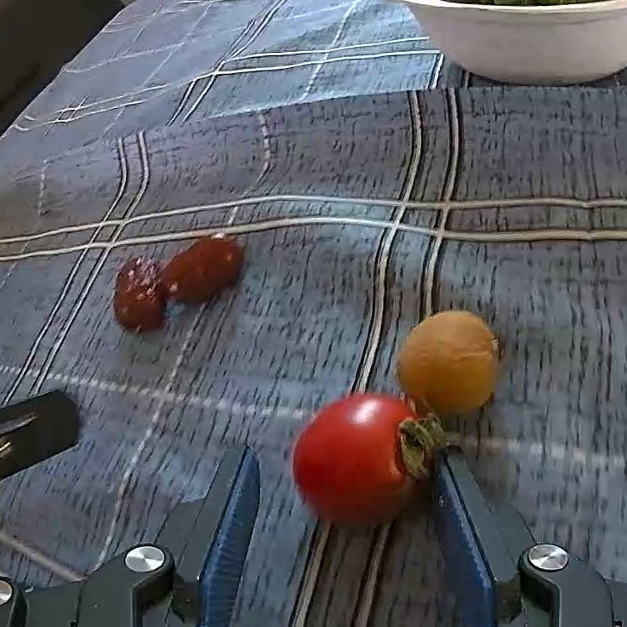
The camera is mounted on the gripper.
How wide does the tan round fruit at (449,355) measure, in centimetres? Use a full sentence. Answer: Side to side, the width of the tan round fruit at (449,355) is about 2.4 cm.
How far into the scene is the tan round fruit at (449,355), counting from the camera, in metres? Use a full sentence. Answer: The range from the camera to the tan round fruit at (449,355) is 0.122 m.
